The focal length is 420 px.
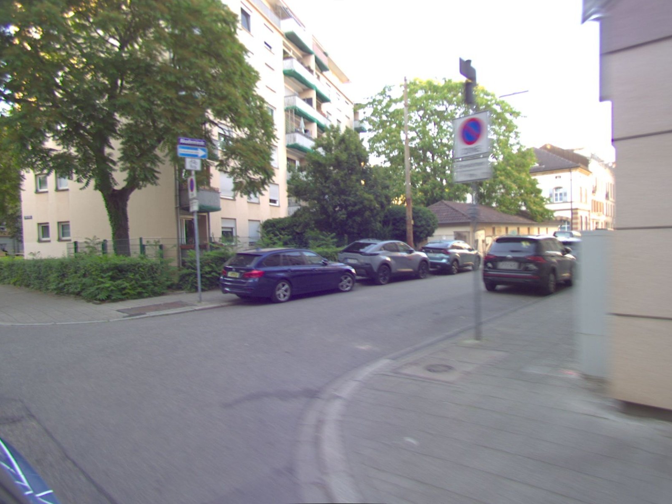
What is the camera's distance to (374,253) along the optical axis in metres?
15.2

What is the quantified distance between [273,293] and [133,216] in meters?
14.5

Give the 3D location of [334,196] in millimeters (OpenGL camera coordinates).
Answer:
(-88, 2725, -21271)

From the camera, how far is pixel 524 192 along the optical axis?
3833 cm

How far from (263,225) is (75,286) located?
17.4 metres

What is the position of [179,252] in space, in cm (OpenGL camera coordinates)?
(-795, -4, -2143)

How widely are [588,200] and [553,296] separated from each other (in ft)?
178

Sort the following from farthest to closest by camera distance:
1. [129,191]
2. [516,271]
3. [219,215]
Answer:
1. [219,215]
2. [129,191]
3. [516,271]

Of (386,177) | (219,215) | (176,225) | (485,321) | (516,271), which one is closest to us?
(485,321)

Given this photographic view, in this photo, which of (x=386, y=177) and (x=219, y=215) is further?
(x=219, y=215)

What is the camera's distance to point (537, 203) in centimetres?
3954

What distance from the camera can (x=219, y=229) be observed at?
24.7 meters

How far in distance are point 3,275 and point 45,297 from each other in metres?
8.80

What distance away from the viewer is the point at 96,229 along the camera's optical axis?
23.0 metres

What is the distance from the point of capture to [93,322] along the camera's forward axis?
31.7 ft

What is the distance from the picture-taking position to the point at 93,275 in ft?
39.6

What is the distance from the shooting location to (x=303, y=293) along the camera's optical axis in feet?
39.3

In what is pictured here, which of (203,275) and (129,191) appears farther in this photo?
(129,191)

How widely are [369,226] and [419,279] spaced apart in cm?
542

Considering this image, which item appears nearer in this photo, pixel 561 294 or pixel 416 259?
pixel 561 294

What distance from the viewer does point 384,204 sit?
21.5 m

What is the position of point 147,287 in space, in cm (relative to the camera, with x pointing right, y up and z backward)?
(-560, -103, -1251)

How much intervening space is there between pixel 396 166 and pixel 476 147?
36.5 m
